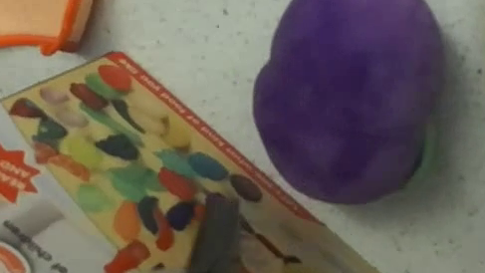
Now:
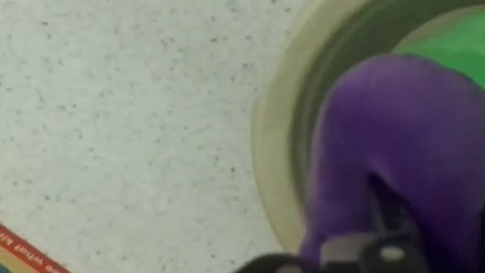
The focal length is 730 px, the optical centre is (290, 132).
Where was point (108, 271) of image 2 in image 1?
hidden
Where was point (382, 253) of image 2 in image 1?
on the gripper
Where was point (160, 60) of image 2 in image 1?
out of view
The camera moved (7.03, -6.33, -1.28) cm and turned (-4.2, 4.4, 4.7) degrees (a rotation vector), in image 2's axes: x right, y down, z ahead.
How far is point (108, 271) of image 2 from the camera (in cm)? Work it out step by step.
Match in image 1: hidden, so can't triangulate
Estimated depth ≈ 32.7 cm
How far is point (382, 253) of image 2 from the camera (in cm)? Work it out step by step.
Match in image 1: it moves with the camera, so can't triangulate
Estimated depth ≈ 12.8 cm
